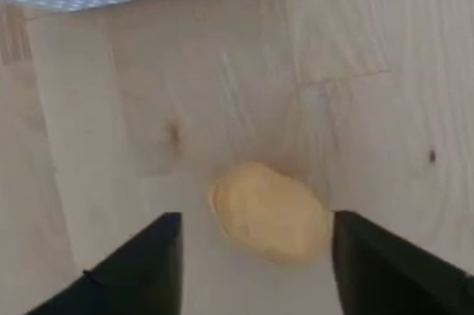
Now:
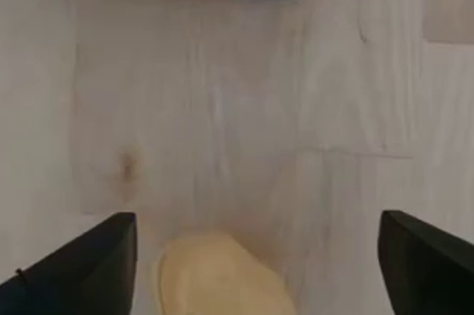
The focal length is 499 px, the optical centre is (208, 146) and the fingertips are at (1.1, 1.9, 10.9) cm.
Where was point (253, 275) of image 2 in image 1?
[284, 189]
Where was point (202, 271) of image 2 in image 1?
[245, 193]
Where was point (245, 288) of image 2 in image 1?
[280, 199]
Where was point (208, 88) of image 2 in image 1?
[218, 58]
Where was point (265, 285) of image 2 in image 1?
[295, 195]
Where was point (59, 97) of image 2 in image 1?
[110, 94]
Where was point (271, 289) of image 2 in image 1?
[301, 197]
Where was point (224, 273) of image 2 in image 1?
[262, 192]
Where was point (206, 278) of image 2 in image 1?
[249, 198]
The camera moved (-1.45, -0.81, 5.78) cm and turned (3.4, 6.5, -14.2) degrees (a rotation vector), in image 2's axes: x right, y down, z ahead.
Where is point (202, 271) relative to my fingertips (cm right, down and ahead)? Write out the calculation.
In image 1: (245, 193)
Lens distortion: small
With the camera's turn undone = (245, 193) rotated by (-3.4, -6.5, 14.2) degrees = (173, 223)
Shift in y = 223 - 271 = -48 px
Pixels from centre = 223 - 146 = 77 px
Depth = (focal length · move down - pixels from centre · move ahead) / shift = (499 · (-0.81) - 77 · 5.78) / (-48) = (-404.19 - 445.06) / (-48) = -849.25 / (-48) = 17.7 cm
Right of the camera = (x - centre x) · depth / focal length = (202 - 208) · 17.7 / 499 = -0.2 cm
Down from the camera = (y - centre y) · depth / focal length = (271 - 146) · 17.7 / 499 = 4.4 cm
Offset = (right, down, depth) - fingertips = (-0.2, 4.4, 17.7) - (1.1, 1.9, 10.9) = (-1.3, 2.5, 6.8) cm
Would closing now pinch that exact spot? no
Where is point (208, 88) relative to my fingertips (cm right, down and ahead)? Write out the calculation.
In image 1: (218, 58)
Lens distortion: small
With the camera's turn undone = (218, 58) rotated by (-3.4, -6.5, 14.2) degrees = (180, 86)
Shift in x = 180 - 208 = -28 px
Pixels from centre = 180 - 208 = -28 px
Depth = (focal length · move right - pixels from centre · move ahead) / shift = (499 · (-1.45) - (-28) · 5.78) / (-28) = (-723.55 - (-161.84)) / (-28) = -561.71 / (-28) = 20.1 cm
Right of the camera = (x - centre x) · depth / focal length = (208 - 208) · 20.1 / 499 = 0.0 cm
Down from the camera = (y - centre y) · depth / focal length = (88 - 146) · 20.1 / 499 = -2.3 cm
Offset = (right, down, depth) - fingertips = (0.0, -2.3, 20.1) - (1.1, 1.9, 10.9) = (-1.1, -4.2, 9.2) cm
Would closing now pinch that exact spot? no
